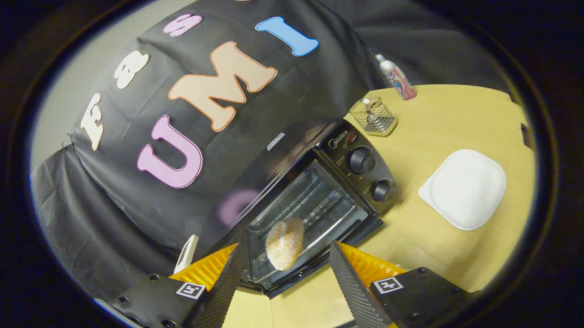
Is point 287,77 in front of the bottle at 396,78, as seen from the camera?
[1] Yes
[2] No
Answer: 2
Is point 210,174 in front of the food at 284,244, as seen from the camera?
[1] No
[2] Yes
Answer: 1
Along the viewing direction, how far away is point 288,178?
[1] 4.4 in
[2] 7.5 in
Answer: 2
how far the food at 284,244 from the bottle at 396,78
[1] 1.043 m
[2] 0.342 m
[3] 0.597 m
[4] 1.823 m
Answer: 3
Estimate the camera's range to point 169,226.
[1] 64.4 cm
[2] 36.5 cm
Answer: 1
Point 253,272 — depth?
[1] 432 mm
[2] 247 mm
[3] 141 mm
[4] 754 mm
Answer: 2
